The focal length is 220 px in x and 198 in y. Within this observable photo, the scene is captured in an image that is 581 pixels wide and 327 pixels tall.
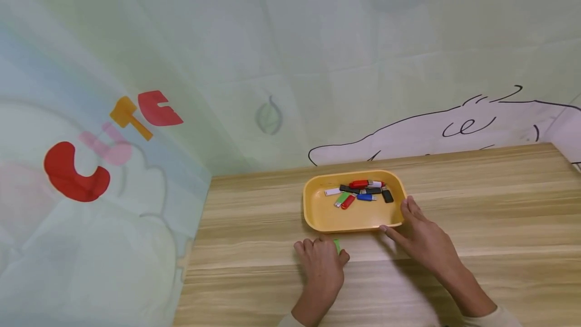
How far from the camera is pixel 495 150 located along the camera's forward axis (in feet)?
2.040

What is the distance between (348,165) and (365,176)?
3.28 inches

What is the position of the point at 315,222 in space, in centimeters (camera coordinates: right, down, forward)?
(4.1, 16.7, 56.4)

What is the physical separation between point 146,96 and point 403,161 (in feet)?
2.198

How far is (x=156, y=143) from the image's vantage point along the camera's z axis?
48.7 centimetres

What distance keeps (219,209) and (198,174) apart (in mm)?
127

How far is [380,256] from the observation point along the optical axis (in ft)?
1.669

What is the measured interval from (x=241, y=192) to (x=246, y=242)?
163 millimetres

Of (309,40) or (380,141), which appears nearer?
(309,40)

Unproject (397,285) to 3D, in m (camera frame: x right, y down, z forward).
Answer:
(0.208, 0.286, 0.470)

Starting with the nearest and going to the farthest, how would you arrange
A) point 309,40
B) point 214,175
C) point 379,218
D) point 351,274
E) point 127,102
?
point 309,40, point 127,102, point 351,274, point 379,218, point 214,175

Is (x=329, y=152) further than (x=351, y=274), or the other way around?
(x=329, y=152)

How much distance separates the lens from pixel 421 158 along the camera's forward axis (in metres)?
0.653

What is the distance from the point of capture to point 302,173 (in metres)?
0.677

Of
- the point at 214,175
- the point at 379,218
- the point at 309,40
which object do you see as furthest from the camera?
the point at 214,175

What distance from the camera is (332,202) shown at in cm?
60.2

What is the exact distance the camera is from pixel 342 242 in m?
0.534

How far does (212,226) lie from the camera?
61.8cm

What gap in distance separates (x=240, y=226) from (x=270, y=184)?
155mm

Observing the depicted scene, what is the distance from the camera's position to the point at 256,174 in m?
0.701

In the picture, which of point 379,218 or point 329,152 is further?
point 329,152

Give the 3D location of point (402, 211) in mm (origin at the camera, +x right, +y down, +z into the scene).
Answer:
(228, 116, 489)

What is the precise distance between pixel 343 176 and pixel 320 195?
0.284 ft
